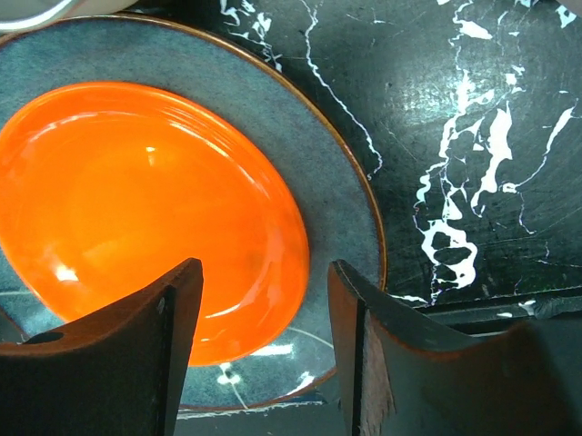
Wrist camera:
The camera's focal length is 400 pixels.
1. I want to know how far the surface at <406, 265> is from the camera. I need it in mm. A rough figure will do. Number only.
209
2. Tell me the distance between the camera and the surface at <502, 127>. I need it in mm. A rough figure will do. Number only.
170
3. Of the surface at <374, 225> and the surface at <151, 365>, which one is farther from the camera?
surface at <374, 225>
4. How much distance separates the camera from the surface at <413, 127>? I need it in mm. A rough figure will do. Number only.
175
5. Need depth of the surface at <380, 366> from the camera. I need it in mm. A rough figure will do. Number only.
72
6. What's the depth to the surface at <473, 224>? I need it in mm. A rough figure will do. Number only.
193
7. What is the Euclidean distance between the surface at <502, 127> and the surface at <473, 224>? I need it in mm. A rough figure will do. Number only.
48
